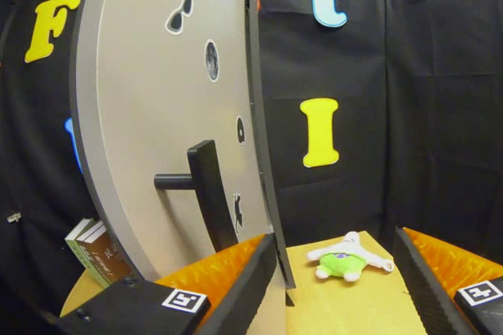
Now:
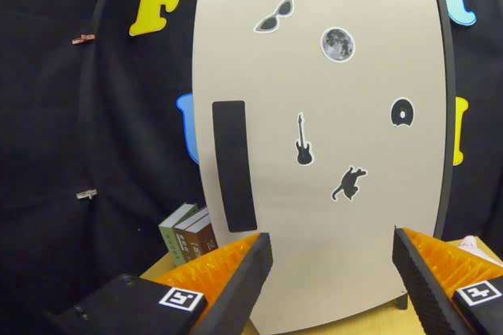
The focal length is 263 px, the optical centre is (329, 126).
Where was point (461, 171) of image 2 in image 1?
[332, 171]
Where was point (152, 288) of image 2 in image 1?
on the gripper
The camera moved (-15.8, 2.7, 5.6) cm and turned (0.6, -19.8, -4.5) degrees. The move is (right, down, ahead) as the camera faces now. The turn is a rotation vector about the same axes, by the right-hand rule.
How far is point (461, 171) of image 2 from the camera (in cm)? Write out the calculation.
Match in image 1: (332, 171)
Lens distortion: too large to triangulate
Estimated depth ~ 98.0 cm
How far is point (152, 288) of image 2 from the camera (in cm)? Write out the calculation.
Match in image 1: it moves with the camera, so can't triangulate
Estimated depth ~ 6.4 cm
